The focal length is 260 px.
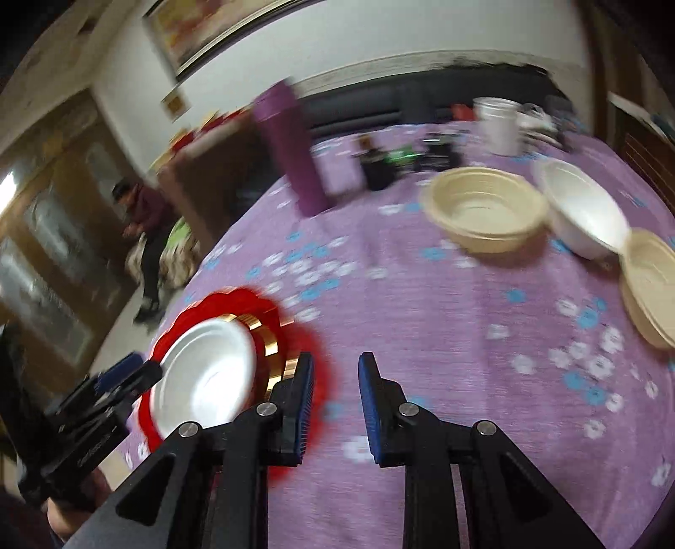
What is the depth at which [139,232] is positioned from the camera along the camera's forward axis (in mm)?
1633

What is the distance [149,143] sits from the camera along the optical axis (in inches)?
79.60

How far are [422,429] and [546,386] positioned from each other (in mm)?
167

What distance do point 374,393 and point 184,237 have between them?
185.6 centimetres

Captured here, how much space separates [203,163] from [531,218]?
1463 millimetres

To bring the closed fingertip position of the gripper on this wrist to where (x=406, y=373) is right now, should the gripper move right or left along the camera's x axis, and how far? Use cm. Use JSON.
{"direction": "right", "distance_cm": 6.0}

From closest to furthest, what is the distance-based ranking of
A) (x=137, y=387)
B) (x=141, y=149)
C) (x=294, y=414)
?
(x=294, y=414), (x=137, y=387), (x=141, y=149)

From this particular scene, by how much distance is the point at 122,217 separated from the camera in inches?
84.68

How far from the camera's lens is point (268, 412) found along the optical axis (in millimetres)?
76

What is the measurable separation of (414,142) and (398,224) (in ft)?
1.019

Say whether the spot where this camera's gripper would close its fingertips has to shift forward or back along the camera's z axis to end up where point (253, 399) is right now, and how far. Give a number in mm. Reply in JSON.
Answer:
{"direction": "forward", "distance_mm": 57}

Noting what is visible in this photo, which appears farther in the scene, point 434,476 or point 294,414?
point 294,414

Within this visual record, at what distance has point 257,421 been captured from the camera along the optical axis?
7.1cm

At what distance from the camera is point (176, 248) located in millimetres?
1568

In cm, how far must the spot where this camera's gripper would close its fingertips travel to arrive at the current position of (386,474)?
10.6

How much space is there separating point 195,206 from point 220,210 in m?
0.178

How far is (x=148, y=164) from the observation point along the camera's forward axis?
2.279 meters

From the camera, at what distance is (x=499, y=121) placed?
0.321m

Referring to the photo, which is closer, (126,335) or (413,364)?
(413,364)

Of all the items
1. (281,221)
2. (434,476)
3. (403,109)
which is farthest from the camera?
(403,109)

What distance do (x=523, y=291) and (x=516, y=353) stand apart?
0.227 feet

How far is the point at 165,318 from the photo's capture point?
1.752m

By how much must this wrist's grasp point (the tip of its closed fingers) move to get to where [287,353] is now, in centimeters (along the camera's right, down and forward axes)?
(-4.0, 1.7, 8.8)

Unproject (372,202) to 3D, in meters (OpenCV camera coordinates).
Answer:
(0.061, -0.138, 0.382)

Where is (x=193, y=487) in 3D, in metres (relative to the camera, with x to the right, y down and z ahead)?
(-0.038, 0.053, 0.047)

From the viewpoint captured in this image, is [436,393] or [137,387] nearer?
[137,387]

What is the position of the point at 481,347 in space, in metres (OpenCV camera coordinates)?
(0.126, 0.047, 0.190)
